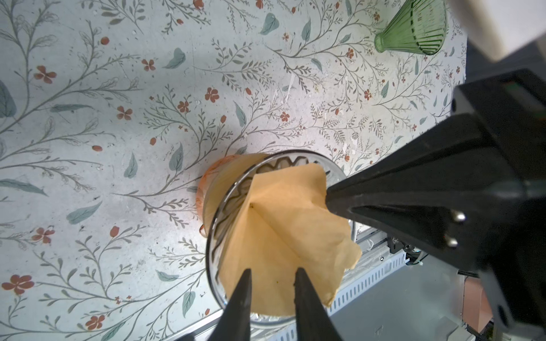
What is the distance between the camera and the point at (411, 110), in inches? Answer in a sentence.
In this image, the depth of the point at (411, 110) is roughly 16.4 inches.
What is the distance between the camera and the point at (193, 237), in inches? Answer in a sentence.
In this image, the depth of the point at (193, 237) is roughly 9.7 inches.
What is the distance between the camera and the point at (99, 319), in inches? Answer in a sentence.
In this image, the depth of the point at (99, 319) is roughly 8.4 inches.
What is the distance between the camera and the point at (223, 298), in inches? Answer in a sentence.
In this image, the depth of the point at (223, 298) is roughly 4.4 inches.
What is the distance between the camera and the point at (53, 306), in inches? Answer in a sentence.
In this image, the depth of the point at (53, 306) is roughly 7.6 inches.
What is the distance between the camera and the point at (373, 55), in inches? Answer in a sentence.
In this image, the depth of the point at (373, 55) is roughly 13.7 inches.
